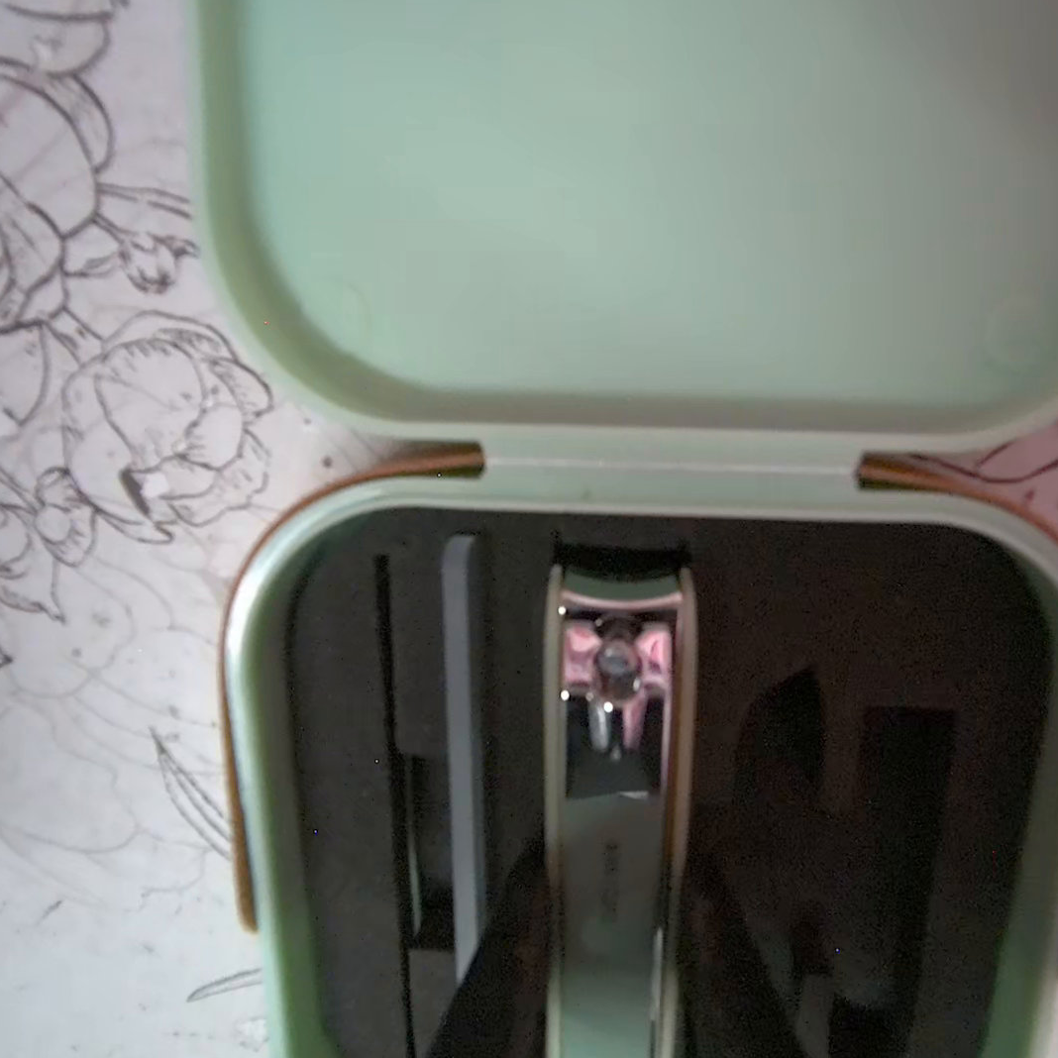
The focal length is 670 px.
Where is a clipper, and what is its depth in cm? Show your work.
Pixel: (609, 1005)
Edges: (545, 842), (687, 842)
Span in pixels = 687 - 545 = 142 px
Real span: about 1.9 cm
Depth = focal length * real span / span in pixels = 670 * 1.9 / 142 = 9.0 cm
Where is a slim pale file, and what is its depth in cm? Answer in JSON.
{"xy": [461, 737], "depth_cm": 8.7}
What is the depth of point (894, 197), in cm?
7.8
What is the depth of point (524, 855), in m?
0.093
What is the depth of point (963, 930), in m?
0.093
